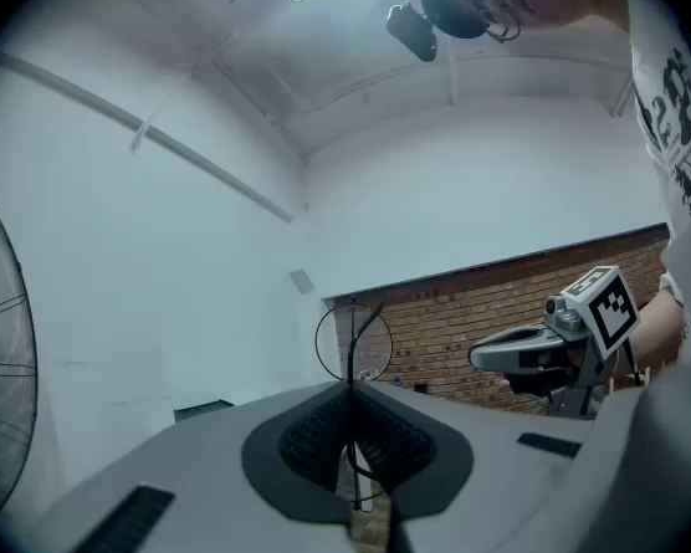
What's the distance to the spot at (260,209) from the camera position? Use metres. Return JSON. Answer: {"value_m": 1.39}
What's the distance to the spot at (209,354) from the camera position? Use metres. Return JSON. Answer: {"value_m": 0.81}
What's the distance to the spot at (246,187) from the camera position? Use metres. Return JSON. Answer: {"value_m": 1.22}
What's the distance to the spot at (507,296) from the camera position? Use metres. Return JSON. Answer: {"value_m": 1.17}
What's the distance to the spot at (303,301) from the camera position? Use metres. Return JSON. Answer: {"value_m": 1.65}
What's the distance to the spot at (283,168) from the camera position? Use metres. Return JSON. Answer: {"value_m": 1.67}
